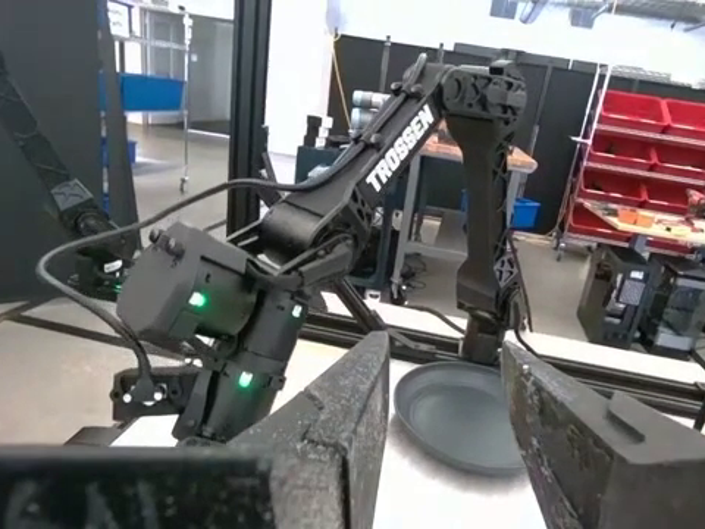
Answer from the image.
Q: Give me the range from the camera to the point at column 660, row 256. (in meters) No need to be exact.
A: 2.49 meters.
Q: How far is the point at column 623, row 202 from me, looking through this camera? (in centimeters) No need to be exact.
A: 329 centimeters.
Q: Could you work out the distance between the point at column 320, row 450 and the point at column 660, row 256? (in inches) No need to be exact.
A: 117 inches.
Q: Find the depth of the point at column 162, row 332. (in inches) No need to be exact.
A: 12 inches.
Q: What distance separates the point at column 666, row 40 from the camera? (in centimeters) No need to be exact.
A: 377 centimeters.
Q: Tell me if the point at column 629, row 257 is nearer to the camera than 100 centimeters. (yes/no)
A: No.
